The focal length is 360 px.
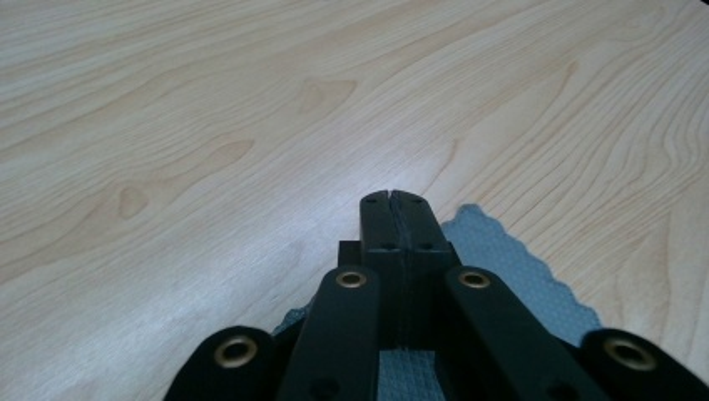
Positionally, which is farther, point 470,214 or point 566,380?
point 470,214

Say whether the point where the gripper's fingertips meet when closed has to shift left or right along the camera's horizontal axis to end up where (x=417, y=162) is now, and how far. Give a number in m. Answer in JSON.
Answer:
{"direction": "right", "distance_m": 0.021}

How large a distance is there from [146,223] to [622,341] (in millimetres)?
159

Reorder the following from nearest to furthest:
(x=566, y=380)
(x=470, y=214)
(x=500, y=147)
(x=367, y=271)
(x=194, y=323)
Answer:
(x=566, y=380) → (x=367, y=271) → (x=194, y=323) → (x=470, y=214) → (x=500, y=147)

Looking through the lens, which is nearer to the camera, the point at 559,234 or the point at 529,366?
the point at 529,366

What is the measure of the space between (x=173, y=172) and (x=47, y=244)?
5.3cm

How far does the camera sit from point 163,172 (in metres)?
0.162

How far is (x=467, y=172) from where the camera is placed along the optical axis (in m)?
0.181

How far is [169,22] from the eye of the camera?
20.9 centimetres

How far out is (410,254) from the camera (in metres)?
0.083

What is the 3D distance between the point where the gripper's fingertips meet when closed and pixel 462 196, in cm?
7.4

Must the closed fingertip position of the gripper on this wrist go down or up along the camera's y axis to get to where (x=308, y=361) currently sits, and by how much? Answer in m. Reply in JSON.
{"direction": "down", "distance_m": 0.016}

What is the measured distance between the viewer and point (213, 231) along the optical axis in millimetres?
151

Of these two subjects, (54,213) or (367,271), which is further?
(54,213)

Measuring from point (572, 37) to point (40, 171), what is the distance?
31.5 centimetres

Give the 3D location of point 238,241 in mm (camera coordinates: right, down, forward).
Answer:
(-48, 17, 151)

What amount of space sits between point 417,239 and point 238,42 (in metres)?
0.177

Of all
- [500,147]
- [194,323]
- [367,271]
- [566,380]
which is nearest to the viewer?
[566,380]

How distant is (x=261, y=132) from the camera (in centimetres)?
17.8

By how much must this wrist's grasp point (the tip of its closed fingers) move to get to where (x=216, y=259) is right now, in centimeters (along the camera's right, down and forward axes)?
(-6.5, 1.6, 3.2)

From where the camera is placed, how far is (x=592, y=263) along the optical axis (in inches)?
6.46

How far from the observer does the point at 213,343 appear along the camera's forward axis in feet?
0.200

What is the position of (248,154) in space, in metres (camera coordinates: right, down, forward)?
(-0.050, -0.022, 0.172)

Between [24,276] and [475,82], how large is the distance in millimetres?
232

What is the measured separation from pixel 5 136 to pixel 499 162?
0.761 ft

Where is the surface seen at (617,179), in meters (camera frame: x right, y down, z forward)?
(0.138, -0.011, 0.190)

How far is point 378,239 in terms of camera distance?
0.286 feet
